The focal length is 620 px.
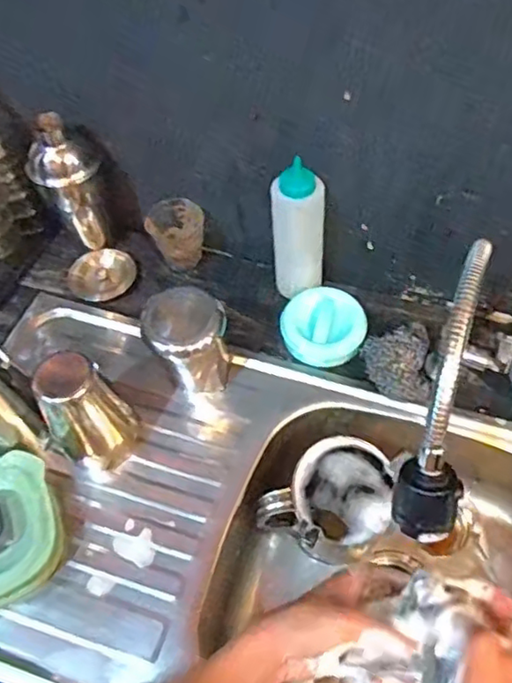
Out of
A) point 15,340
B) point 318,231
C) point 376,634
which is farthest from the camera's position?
point 15,340

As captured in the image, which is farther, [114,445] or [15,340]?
[15,340]

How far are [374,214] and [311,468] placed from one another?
0.303m

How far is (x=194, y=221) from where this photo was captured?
2.780 ft

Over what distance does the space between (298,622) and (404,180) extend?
1.484ft

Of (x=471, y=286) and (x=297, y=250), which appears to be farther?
(x=297, y=250)

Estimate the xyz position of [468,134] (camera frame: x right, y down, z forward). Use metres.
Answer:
(0.209, -0.203, 0.581)

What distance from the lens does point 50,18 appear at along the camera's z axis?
70.4cm

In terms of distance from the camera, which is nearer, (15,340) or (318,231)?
(318,231)

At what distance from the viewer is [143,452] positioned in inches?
29.12

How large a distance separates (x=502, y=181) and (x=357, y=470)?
13.59 inches

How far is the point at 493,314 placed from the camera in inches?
30.95

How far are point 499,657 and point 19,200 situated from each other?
2.547 ft

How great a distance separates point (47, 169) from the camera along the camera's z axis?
0.757m

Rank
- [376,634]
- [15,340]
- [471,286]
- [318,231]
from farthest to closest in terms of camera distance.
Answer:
[15,340] > [318,231] > [376,634] > [471,286]

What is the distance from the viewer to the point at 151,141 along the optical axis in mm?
777

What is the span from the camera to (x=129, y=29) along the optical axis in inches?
27.35

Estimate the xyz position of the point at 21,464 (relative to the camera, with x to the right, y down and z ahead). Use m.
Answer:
(-0.241, 0.127, 0.676)

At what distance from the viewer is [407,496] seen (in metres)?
0.449

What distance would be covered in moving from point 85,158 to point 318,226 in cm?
28.7

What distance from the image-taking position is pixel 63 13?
0.695 metres

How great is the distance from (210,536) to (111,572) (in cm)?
10.2

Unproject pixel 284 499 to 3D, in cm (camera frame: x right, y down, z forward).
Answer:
(3.3, 17.3, 67.9)
